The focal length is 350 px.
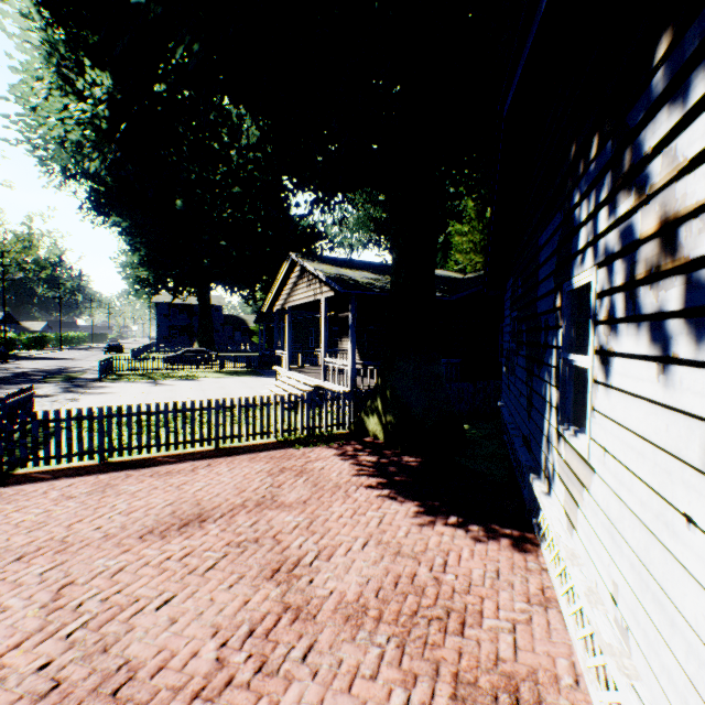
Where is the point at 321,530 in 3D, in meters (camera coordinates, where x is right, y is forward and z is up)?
(-0.48, 5.38, -2.71)

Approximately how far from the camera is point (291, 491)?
669cm

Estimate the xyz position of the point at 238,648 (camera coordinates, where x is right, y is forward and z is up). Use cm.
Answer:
(-108, 334, -280)

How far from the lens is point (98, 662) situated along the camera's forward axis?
3.18m

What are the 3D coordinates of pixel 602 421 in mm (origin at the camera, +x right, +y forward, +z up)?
(1877, 2652, -518)

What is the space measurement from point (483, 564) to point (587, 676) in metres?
1.62

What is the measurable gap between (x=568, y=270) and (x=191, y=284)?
166ft

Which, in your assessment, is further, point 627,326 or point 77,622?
point 77,622

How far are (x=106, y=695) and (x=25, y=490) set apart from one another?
5.55 m

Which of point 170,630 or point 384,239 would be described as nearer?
point 170,630

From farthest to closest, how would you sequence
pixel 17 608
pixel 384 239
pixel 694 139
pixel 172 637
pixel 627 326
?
pixel 384 239, pixel 17 608, pixel 172 637, pixel 627 326, pixel 694 139

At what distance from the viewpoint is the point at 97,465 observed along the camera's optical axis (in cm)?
792

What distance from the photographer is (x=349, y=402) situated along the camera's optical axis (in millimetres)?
10914

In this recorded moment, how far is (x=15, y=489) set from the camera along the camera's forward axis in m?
6.66

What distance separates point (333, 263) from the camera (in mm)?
15133

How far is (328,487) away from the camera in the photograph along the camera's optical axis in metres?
6.90

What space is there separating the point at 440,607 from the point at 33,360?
47740 mm

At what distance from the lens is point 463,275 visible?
19297 millimetres

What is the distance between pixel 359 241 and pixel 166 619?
184ft

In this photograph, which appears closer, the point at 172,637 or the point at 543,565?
the point at 172,637

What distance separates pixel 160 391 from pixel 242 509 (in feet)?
47.8

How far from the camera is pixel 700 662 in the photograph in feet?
4.90

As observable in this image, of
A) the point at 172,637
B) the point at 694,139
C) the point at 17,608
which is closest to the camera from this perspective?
the point at 694,139
